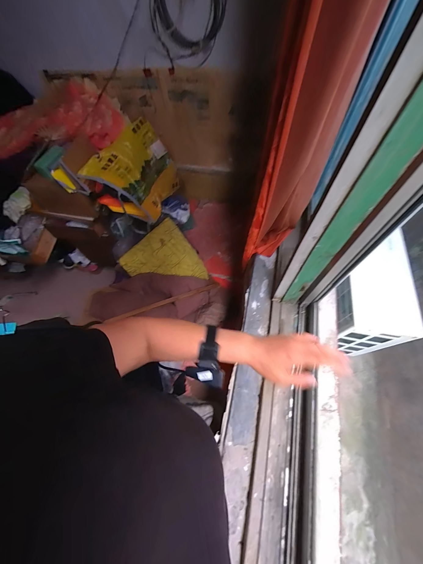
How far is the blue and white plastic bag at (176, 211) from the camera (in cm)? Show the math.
Edge pixels: (177, 194), (177, 224)
Real size ≈ 20.2 cm
Apparent size = 224 - 194 = 30 px
Focal length ≈ 220 px
Depth = focal length * real size / apparent size = 220 * 20.2 / 30 = 148.1 cm
